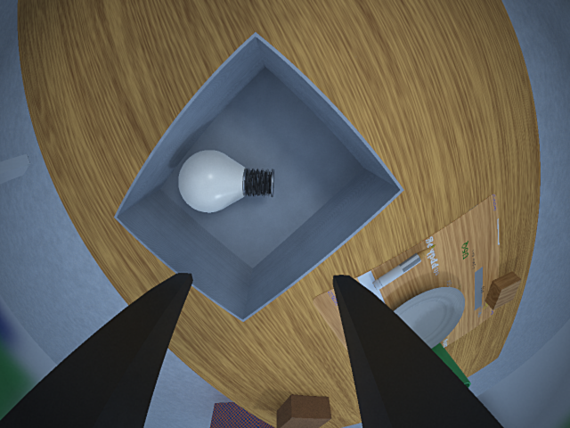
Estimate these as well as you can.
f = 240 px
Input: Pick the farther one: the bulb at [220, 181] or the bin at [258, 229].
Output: The bin.
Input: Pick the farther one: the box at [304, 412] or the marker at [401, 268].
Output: The box.
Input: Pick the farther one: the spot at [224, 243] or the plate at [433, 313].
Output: The plate at [433, 313].
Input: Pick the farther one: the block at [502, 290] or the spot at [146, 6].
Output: The block at [502, 290].
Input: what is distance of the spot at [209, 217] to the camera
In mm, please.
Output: Around 249 millimeters.
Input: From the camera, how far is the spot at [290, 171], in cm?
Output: Around 23.2 centimeters.
